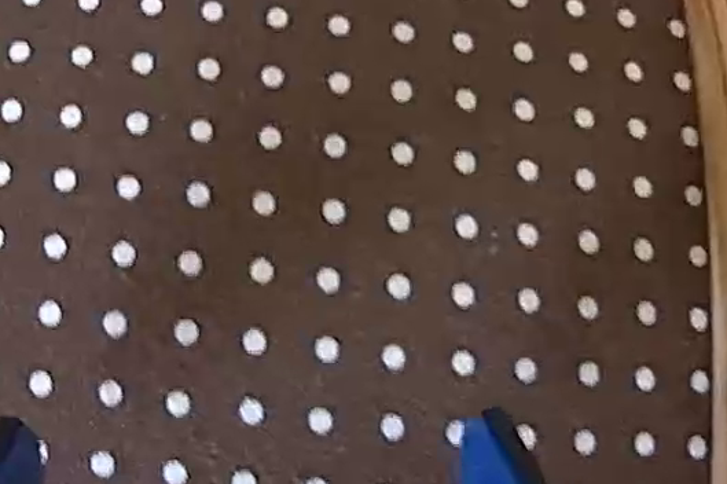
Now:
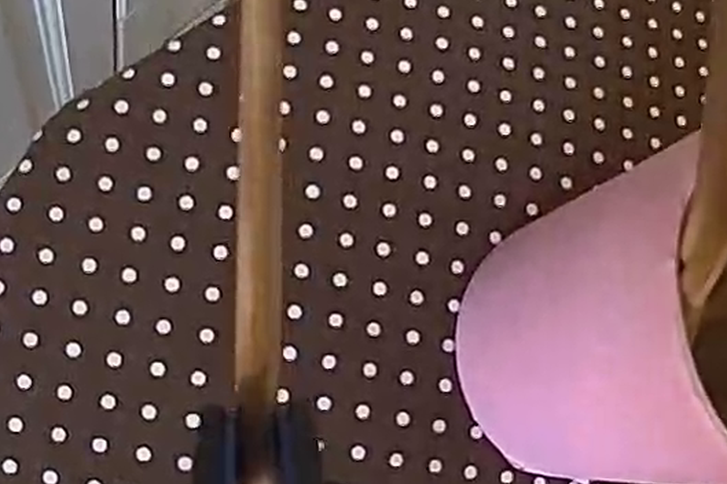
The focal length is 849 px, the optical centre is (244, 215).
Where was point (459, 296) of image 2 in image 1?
out of view
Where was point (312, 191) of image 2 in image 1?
out of view
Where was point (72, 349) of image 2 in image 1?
out of view
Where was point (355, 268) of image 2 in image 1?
out of view
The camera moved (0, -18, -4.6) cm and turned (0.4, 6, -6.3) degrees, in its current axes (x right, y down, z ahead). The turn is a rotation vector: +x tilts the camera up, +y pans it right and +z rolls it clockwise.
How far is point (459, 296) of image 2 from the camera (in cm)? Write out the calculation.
Same point in image 1: out of view, so can't triangulate
Estimated depth ≈ 23.7 cm
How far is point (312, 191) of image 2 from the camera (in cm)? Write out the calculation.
Same point in image 1: out of view, so can't triangulate
Estimated depth ≈ 23.9 cm
